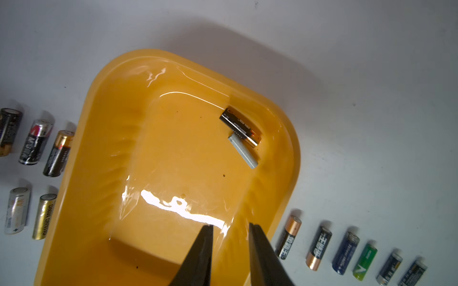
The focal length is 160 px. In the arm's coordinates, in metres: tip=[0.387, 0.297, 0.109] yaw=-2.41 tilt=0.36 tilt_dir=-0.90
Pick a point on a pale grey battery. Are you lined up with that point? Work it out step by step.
Pale grey battery: pixel (234, 139)
Going straight down, the gripper lands at: (227, 180)
Error right in the image: about 0.007 m
Error up in the image: about 0.045 m
Image right, in the arm's axes = (cos(yaw), sin(yaw)) = (cos(-2.41), sin(-2.41)) = (-0.744, -0.668)
Image up, in the arm's axes = (-sin(yaw), cos(yaw)) = (0.668, -0.744)
Move = error right * image right + error up * image up = 0.007 * (-0.744, -0.668) + 0.045 * (0.668, -0.744) = (0.025, -0.038) m
New position = tip + move = (0.387, 0.297) + (0.025, -0.038) = (0.412, 0.259) m
Distance to move = sqrt(0.025^2 + (-0.038)^2) = 0.045 m
Lined up (within 0.02 m)? 0.045 >= 0.02, so no
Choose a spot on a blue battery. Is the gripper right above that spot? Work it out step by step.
Blue battery: pixel (350, 241)
Going straight down, the gripper lands at: (227, 180)
Error right in the image: about 0.148 m
Error up in the image: about -0.068 m
Image right, in the arm's axes = (cos(yaw), sin(yaw)) = (cos(-2.41), sin(-2.41)) = (-0.744, -0.668)
Image up, in the arm's axes = (-sin(yaw), cos(yaw)) = (0.668, -0.744)
Move = error right * image right + error up * image up = 0.148 * (-0.744, -0.668) + (-0.068) * (0.668, -0.744) = (-0.156, -0.048) m
New position = tip + move = (0.387, 0.297) + (-0.156, -0.048) = (0.231, 0.249) m
Distance to move = sqrt((-0.156)^2 + (-0.048)^2) = 0.163 m
Lined up (within 0.02 m)? 0.163 >= 0.02, so no
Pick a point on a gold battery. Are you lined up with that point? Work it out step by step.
Gold battery: pixel (46, 204)
Going straight down, the gripper lands at: (227, 180)
Error right in the image: about -0.198 m
Error up in the image: about -0.023 m
Image right, in the arm's axes = (cos(yaw), sin(yaw)) = (cos(-2.41), sin(-2.41)) = (-0.744, -0.668)
Image up, in the arm's axes = (-sin(yaw), cos(yaw)) = (0.668, -0.744)
Move = error right * image right + error up * image up = -0.198 * (-0.744, -0.668) + (-0.023) * (0.668, -0.744) = (0.132, 0.149) m
New position = tip + move = (0.387, 0.297) + (0.132, 0.149) = (0.519, 0.446) m
Distance to move = sqrt(0.132^2 + 0.149^2) = 0.199 m
Lined up (within 0.02 m)? 0.199 >= 0.02, so no
